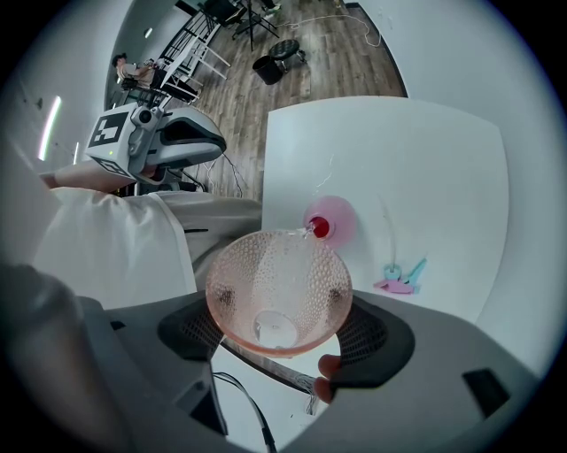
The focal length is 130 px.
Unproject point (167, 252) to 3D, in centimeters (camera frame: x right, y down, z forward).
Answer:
(-19.7, 4.9, 19.3)

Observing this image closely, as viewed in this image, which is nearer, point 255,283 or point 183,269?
point 255,283

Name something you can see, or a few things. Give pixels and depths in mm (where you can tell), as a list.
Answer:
- cup (279, 292): 76 mm
- pink container (332, 220)

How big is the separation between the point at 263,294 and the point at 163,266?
212 millimetres

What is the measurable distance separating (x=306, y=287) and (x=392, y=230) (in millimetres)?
252

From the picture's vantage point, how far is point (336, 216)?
0.264 meters

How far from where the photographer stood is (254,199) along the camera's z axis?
1325 millimetres

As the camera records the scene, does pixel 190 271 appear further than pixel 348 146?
No

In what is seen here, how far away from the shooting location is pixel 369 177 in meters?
0.234

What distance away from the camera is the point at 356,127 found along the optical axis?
0.231m

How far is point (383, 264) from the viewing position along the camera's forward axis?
9.08 inches

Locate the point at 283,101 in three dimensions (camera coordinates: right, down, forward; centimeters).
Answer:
(3.3, -126.3, 109.4)

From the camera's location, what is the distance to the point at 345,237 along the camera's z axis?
262 millimetres

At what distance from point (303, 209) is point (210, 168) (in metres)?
1.786

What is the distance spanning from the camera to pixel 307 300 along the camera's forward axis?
7.2 cm

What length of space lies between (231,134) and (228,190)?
70.4 centimetres

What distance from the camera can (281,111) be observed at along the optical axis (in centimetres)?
30.0

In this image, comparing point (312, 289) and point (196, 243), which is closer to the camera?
point (312, 289)
